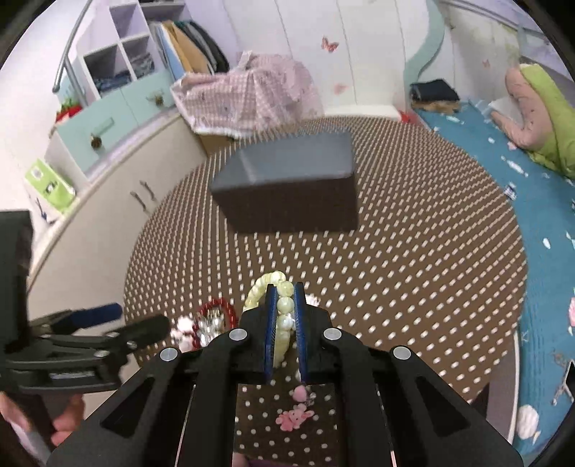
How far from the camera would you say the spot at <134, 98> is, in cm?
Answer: It's 72.2 cm away.
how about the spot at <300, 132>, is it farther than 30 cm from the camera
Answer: Yes
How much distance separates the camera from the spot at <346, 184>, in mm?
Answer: Its depth is about 173 mm.
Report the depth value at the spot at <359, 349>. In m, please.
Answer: About 0.066 m from the camera.
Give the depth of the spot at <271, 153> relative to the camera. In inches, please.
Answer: The depth is 8.9 in.
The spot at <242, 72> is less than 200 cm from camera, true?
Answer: Yes
